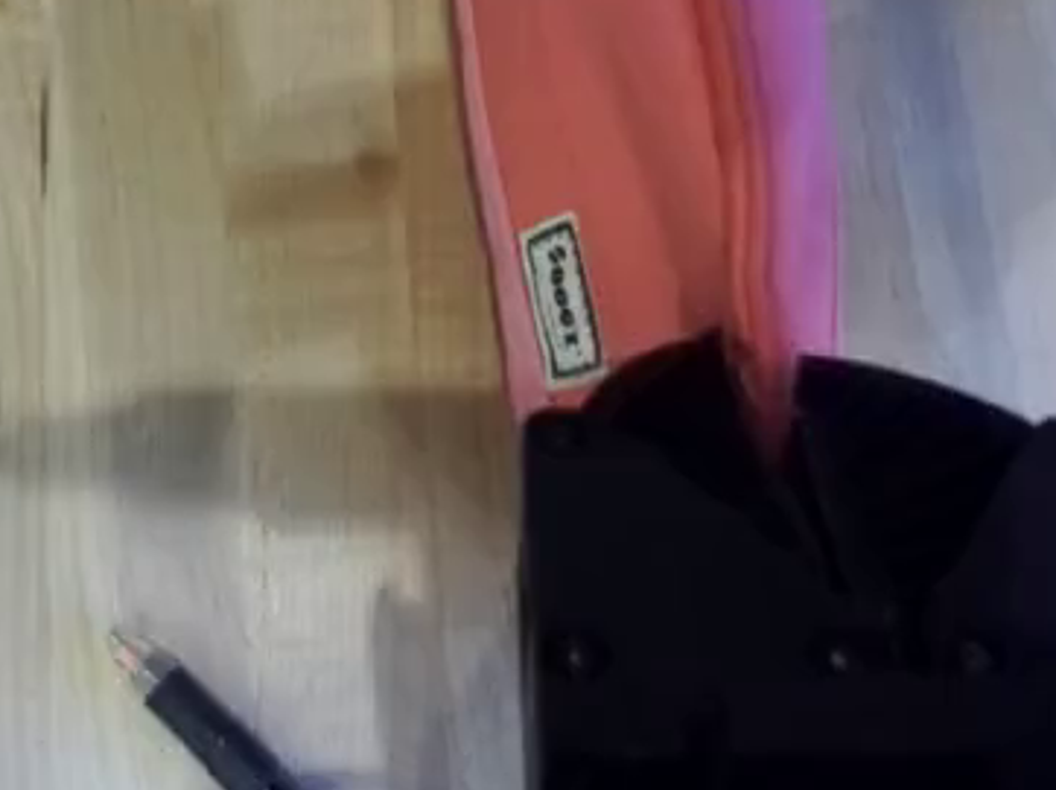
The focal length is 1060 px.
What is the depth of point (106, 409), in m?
0.262
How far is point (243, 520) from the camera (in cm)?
26.0
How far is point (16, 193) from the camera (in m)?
0.271
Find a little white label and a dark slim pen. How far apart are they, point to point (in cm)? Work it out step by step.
Little white label: pixel (552, 240), depth ~ 23.0 cm
Dark slim pen: pixel (249, 773), depth ~ 24.0 cm
Difference across the image ~ 13.8 cm
Depth difference = 24.0 - 23.0 = 1.0 cm
Total distance = sqrt(difference across the image**2 + depth difference**2) = sqrt(13.8**2 + 1.0**2) = 13.8 cm
